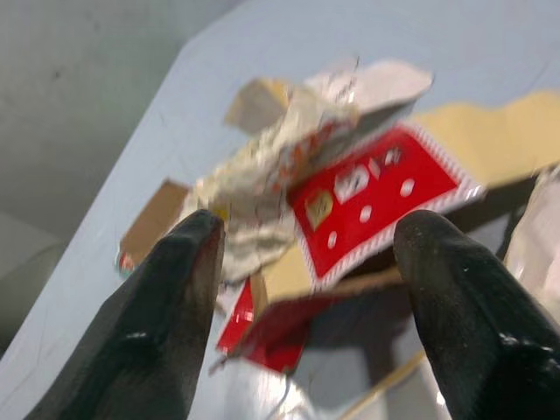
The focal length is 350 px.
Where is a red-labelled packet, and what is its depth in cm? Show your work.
Location: (348, 206)
Edges: (299, 241), (446, 153)
Apparent size = sqrt((446 - 299)^2 + (241 - 153)^2) = 171 px
Physical size: about 8.6 cm
Distance = focal length * physical size / apparent size = 350 * 8.6 / 171 = 17.6 cm
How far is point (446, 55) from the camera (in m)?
0.239
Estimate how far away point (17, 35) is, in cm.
84.5
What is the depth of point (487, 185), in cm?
14.4
